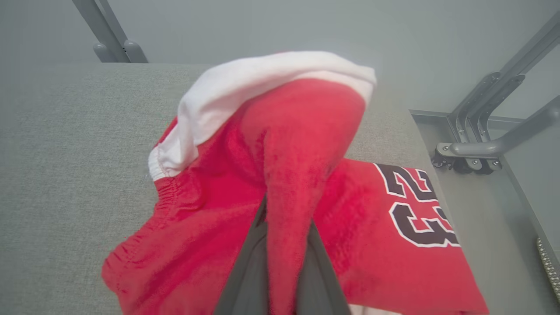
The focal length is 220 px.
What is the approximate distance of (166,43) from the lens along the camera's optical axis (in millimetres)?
520

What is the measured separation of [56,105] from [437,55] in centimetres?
72.1

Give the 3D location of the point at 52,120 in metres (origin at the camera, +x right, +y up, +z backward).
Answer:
(-0.277, 0.065, -0.254)

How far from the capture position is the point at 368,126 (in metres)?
0.247

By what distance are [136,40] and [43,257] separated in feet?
1.830

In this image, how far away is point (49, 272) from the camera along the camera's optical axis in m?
0.154

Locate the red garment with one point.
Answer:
(210, 210)

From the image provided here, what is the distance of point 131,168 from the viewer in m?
0.208

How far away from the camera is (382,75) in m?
0.544

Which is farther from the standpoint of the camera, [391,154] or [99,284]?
[391,154]

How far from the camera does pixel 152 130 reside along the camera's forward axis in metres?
0.239

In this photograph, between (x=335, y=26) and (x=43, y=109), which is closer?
(x=43, y=109)

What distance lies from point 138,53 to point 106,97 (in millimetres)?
371

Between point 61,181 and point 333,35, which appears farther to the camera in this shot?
point 333,35

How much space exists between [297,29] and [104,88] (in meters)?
0.390

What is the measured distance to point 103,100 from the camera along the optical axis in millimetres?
276

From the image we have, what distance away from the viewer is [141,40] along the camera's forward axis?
519 mm

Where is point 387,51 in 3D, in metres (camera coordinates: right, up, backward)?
(0.249, 0.284, -0.499)
